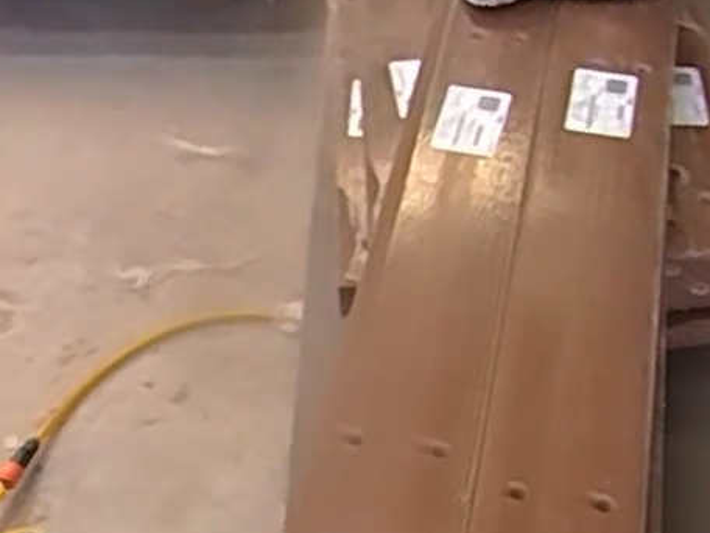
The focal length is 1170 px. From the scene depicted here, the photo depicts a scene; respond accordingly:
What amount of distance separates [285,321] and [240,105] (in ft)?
1.37

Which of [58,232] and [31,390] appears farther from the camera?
[58,232]

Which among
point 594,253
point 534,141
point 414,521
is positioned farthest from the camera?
point 534,141

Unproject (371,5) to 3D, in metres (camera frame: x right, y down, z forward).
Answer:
(0.013, -0.190, 0.877)

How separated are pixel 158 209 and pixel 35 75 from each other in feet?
1.11

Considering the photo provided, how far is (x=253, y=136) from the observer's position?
1.77m

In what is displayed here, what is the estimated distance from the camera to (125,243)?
168.0cm

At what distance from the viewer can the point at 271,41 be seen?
6.299 feet

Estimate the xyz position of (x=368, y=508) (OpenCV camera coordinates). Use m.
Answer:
(0.006, 0.118, 0.563)

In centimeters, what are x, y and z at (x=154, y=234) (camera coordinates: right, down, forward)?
(-27.9, -4.3, 167.8)

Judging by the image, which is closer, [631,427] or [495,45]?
[631,427]

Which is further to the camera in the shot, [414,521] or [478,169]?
[478,169]

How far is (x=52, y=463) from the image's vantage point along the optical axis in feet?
4.71

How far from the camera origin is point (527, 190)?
27.75 inches

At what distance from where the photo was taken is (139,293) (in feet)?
5.30

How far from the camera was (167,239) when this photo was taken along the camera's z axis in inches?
65.87

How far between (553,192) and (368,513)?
0.24 m

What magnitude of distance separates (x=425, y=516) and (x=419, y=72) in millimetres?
348

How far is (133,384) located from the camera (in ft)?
4.95

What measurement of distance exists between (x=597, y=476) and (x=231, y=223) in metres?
1.18

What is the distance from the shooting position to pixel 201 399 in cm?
149.2

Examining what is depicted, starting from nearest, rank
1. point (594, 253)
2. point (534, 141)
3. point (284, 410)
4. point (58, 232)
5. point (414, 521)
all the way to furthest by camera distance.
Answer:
point (414, 521)
point (594, 253)
point (534, 141)
point (284, 410)
point (58, 232)

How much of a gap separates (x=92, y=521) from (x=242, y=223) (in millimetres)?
487
